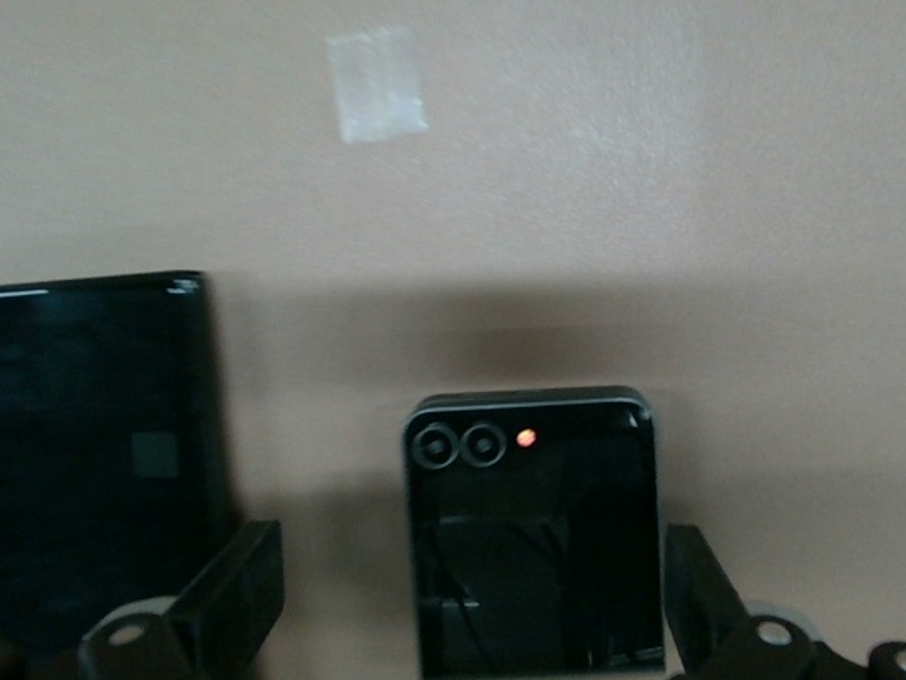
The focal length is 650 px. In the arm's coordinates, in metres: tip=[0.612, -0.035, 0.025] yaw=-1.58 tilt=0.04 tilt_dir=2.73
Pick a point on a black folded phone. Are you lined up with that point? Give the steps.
Black folded phone: pixel (538, 538)
Where the gripper would land: (475, 539)
Error right in the picture ≈ 0.016 m
Error up in the picture ≈ 0.001 m
Picture right, in the arm's axes = (cos(yaw), sin(yaw)) = (cos(-1.58), sin(-1.58)) = (-0.009, -1.000)
Picture up, in the arm's axes = (-sin(yaw), cos(yaw)) = (1.000, -0.009)
Move = error right × picture right + error up × picture up = 0.016 × (-0.009, -1.000) + 0.001 × (1.000, -0.009) = (0.001, -0.016) m
New position = tip + move = (0.612, -0.035) + (0.001, -0.016) = (0.613, -0.051) m
Length of the move = √(0.001² + (-0.016)²) = 0.016 m
Lined up (within 0.02 m)? 0.016 < 0.02, so yes
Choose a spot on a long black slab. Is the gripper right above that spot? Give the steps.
Long black slab: pixel (94, 448)
Where the gripper would land: (475, 539)
Error right in the picture ≈ -0.111 m
Error up in the picture ≈ 0.017 m
Picture right, in the arm's axes = (cos(yaw), sin(yaw)) = (cos(-1.58), sin(-1.58)) = (-0.009, -1.000)
Picture up, in the arm's axes = (-sin(yaw), cos(yaw)) = (1.000, -0.009)
Move = error right × picture right + error up × picture up = -0.111 × (-0.009, -1.000) + 0.017 × (1.000, -0.009) = (0.018, 0.111) m
New position = tip + move = (0.612, -0.035) + (0.018, 0.111) = (0.630, 0.076) m
Length of the move = √(0.018² + 0.111²) = 0.112 m
Lined up (within 0.02 m)? 0.112 ≥ 0.02, so no
